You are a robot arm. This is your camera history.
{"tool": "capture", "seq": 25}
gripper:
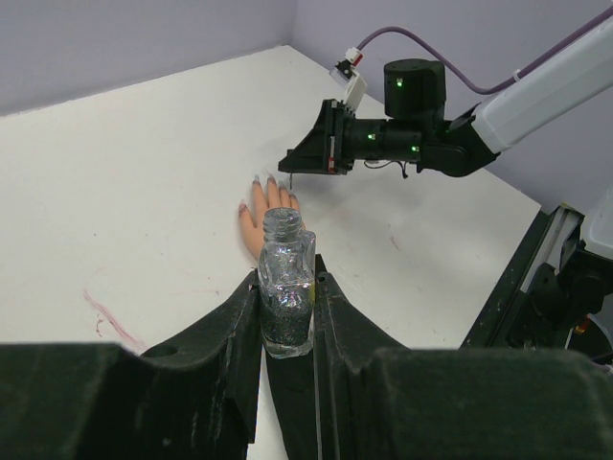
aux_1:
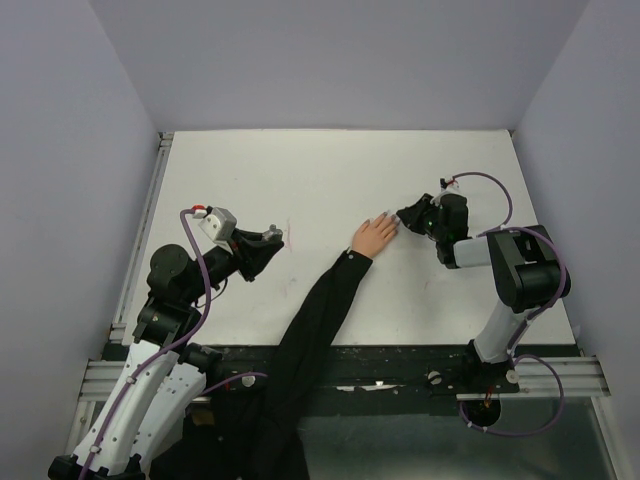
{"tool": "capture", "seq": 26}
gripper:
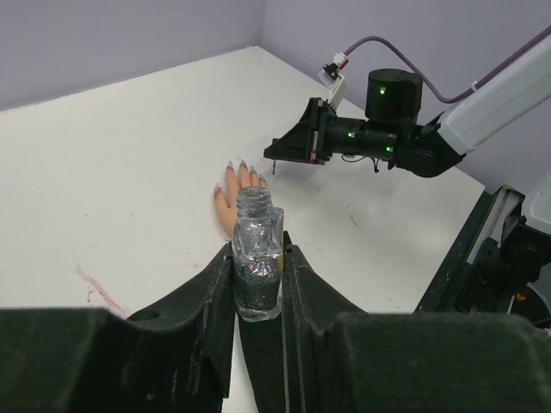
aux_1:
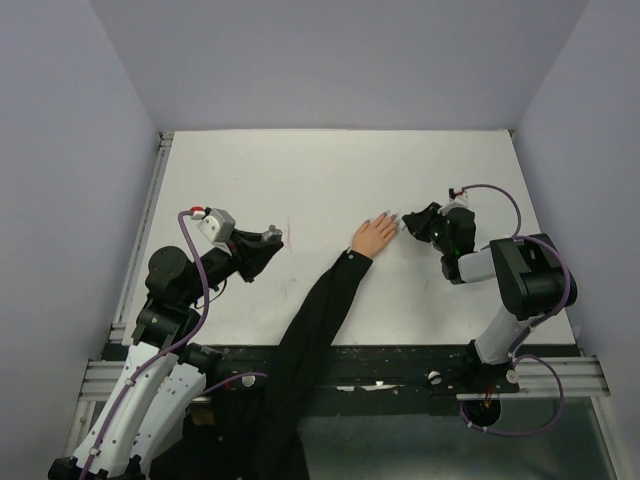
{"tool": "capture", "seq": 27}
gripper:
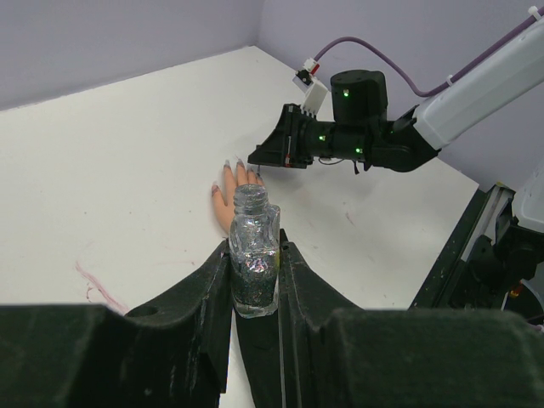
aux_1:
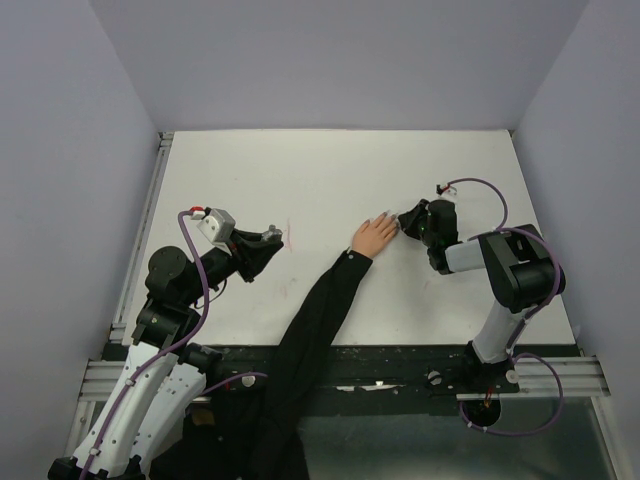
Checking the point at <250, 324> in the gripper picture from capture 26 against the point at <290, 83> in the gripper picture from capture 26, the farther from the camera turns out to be the point at <290, 83> in the gripper picture from capture 26.
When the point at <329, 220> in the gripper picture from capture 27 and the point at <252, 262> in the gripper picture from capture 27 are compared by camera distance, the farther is the point at <329, 220> in the gripper picture from capture 27.
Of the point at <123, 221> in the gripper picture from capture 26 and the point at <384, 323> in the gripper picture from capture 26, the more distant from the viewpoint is the point at <123, 221> in the gripper picture from capture 26.
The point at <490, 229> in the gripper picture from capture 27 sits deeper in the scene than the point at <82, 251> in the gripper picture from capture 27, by 21.3 centimeters.
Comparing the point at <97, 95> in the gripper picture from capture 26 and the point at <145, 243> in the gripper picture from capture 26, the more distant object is the point at <97, 95> in the gripper picture from capture 26.
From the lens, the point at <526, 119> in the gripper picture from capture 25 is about 40.0 centimeters away.
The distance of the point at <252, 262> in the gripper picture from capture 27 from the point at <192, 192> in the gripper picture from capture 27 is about 44.3 centimeters.
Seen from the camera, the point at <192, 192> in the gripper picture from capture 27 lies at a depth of 54.1 centimeters.
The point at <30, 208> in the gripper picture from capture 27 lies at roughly 45.6 centimeters from the camera.
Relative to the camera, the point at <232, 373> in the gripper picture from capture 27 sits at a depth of 37.5 centimeters.
